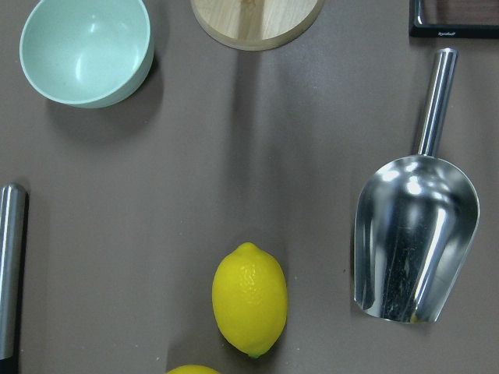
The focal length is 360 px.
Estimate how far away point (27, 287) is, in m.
0.373
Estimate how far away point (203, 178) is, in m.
0.369
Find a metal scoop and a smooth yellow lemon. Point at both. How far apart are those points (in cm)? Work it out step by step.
Metal scoop: pixel (418, 210), depth ≈ 31.1 cm
Smooth yellow lemon: pixel (248, 290), depth ≈ 28.4 cm
Gap in the image plane ≈ 15.9 cm
Depth gap = 31.1 − 28.4 = 2.7 cm
Total distance = √(gap in the image plane² + depth gap²) = √(15.9² + 2.7²) = 16.1 cm
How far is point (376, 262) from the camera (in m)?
0.318
